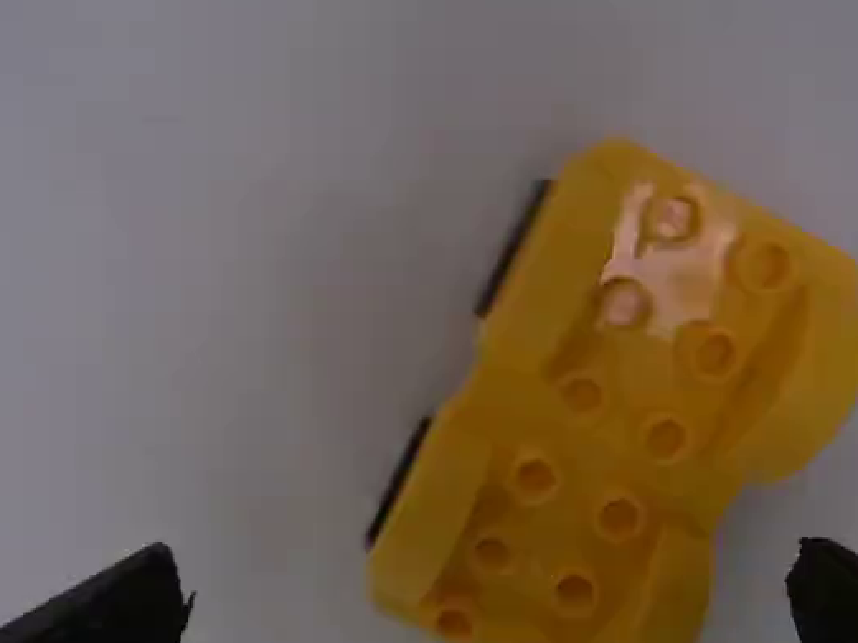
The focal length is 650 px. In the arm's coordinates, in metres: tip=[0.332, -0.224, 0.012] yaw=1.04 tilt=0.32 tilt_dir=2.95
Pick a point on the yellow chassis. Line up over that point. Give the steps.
Yellow chassis: pixel (614, 422)
Spot straight below the gripper: (499, 530)
Offset right in the image ≈ 0.019 m
Offset up in the image ≈ 0.019 m
Image right, in the arm's axes = (cos(yaw), sin(yaw)) = (cos(1.04), sin(1.04)) = (0.506, 0.862)
Image up, in the arm's axes = (-sin(yaw), cos(yaw)) = (-0.862, 0.506)
Move = offset right * image right + offset up * image up = 0.019 * (0.506, 0.862) + 0.019 * (-0.862, 0.506) = (-0.007, 0.026) m
Target = tip + move = (0.332, -0.224) + (-0.007, 0.026) = (0.325, -0.198) m
Distance to move = sqrt((-0.007)^2 + 0.026^2) = 0.027 m
Already lined up (within 0.02 m)? 0.027 >= 0.02, so no
